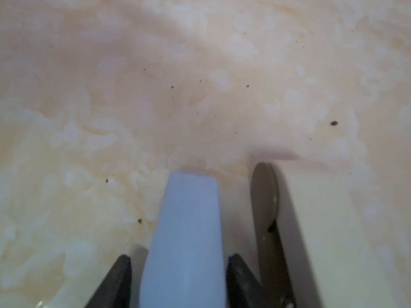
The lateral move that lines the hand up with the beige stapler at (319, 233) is 4.9 cm right.
